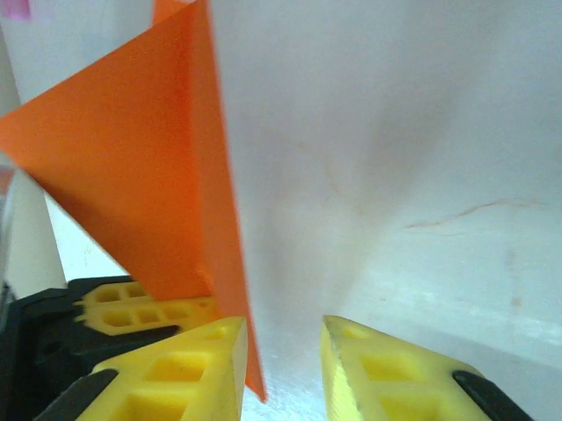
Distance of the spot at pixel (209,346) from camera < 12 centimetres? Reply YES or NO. YES
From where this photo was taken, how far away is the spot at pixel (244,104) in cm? That's 19.0 centimetres.
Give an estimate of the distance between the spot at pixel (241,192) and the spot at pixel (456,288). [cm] Approximately 12.7 centimetres.
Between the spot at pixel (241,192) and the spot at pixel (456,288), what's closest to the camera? Should be the spot at pixel (456,288).
